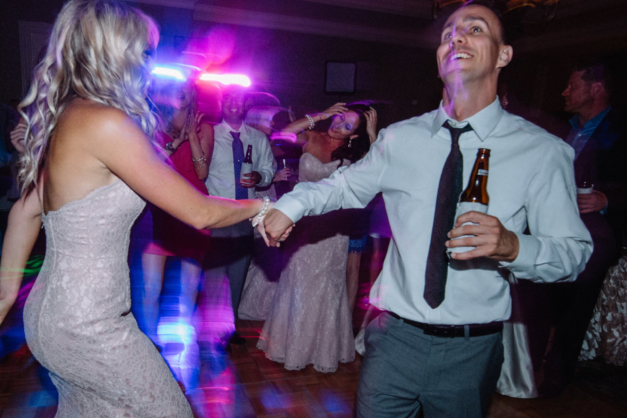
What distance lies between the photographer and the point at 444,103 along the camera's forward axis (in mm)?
1574

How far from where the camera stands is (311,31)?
7.28m

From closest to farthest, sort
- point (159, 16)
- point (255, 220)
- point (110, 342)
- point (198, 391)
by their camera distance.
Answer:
point (110, 342)
point (255, 220)
point (198, 391)
point (159, 16)

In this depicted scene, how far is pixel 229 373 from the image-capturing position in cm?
295

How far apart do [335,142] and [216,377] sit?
1.75 meters

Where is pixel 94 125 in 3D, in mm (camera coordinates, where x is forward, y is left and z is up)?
(1266, 626, 235)

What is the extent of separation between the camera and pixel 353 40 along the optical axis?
25.2 ft

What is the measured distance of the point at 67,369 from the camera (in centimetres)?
132

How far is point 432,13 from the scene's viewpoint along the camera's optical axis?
214 inches

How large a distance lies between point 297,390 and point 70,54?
7.54ft

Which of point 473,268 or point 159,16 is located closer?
point 473,268

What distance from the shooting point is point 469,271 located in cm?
142

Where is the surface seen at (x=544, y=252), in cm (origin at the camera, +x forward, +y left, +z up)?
(133, -62, -12)

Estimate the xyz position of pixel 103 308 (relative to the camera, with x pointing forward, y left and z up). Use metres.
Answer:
(1.34, 0.65, -0.31)

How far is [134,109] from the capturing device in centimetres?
140

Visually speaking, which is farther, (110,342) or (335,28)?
(335,28)

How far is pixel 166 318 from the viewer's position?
11.0ft

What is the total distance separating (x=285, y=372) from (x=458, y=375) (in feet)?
6.21

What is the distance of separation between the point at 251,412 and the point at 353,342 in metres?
1.11

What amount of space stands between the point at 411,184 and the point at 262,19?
6223 mm

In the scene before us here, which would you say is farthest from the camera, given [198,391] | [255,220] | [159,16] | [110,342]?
[159,16]

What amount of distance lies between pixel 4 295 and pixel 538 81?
9.24 metres

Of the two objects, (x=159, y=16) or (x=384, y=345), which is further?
(x=159, y=16)
